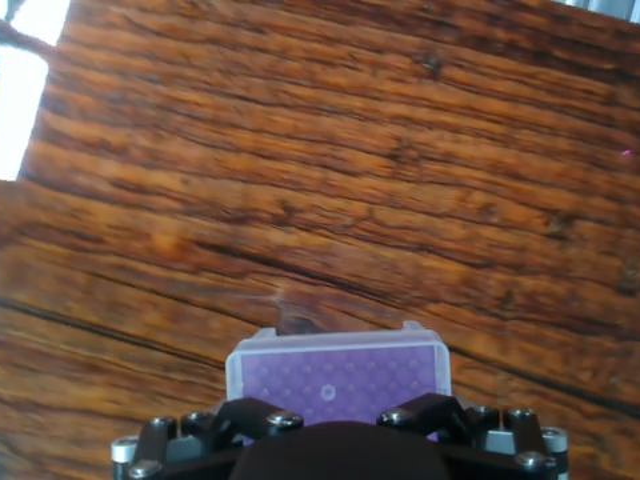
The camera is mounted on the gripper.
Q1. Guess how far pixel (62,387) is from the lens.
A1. 51.3cm

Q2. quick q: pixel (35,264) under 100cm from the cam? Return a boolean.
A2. true

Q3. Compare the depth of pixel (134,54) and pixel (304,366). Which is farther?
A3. pixel (134,54)

